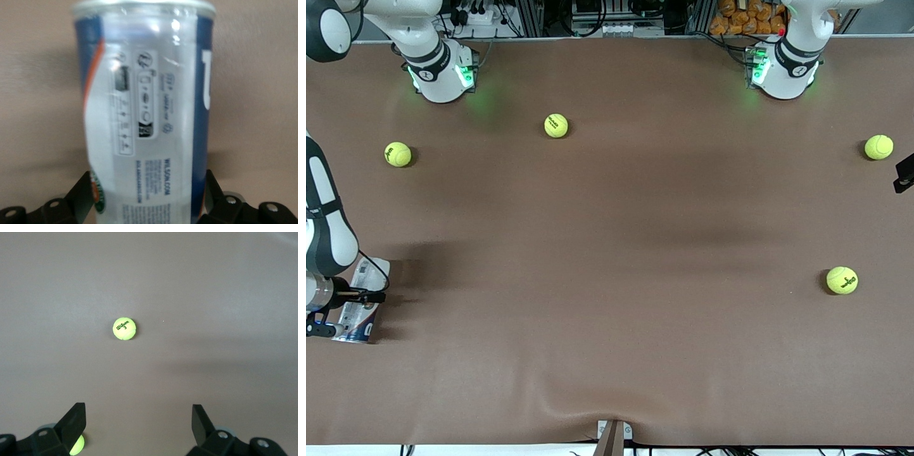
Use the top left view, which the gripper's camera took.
### Up or down, going by the wrist camera, to point the end effector at the tennis can @ <145, 83>?
Up.

